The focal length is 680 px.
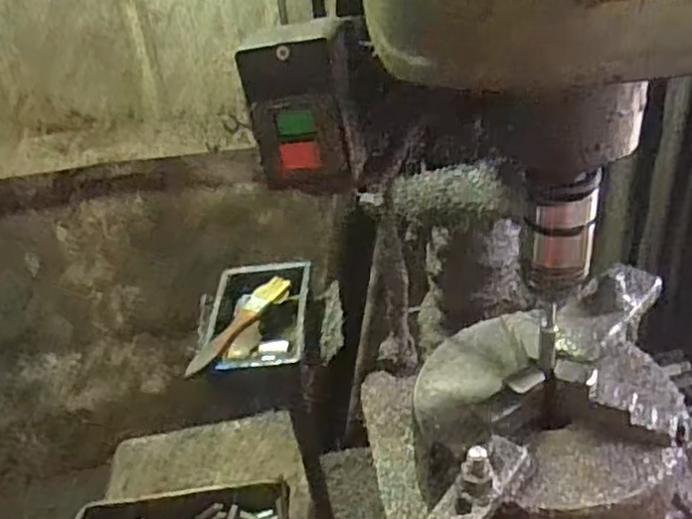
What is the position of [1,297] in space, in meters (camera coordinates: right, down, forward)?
(-0.749, 0.083, 1.473)

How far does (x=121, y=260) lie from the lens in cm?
150.4

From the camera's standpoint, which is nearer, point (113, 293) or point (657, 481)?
point (657, 481)

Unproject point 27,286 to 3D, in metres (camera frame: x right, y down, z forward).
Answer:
(-0.692, 0.059, 1.471)

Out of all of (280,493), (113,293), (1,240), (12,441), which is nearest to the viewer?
(280,493)

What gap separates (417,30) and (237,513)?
76.0 cm

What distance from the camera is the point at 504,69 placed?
27.6 centimetres

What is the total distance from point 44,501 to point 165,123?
3.696 feet

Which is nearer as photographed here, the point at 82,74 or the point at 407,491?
the point at 407,491

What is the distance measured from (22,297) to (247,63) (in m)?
1.294

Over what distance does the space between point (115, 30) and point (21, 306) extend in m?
0.678

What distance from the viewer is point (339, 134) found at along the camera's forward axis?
0.393 metres

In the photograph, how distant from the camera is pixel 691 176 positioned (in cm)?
139.0

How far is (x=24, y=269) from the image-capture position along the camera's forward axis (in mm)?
1447

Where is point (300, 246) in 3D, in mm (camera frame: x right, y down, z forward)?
(-95, -28, 1428)

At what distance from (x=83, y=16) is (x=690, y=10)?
43.60 inches

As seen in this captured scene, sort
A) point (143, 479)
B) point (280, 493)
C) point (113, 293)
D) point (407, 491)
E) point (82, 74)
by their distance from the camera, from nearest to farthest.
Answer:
point (407, 491)
point (280, 493)
point (143, 479)
point (82, 74)
point (113, 293)

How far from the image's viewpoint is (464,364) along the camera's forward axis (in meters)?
0.557

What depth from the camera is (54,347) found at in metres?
1.597

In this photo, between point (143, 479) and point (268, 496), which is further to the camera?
point (143, 479)

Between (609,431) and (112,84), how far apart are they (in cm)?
104.3

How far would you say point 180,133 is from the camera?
1.285 metres

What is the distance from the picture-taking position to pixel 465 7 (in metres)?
0.269
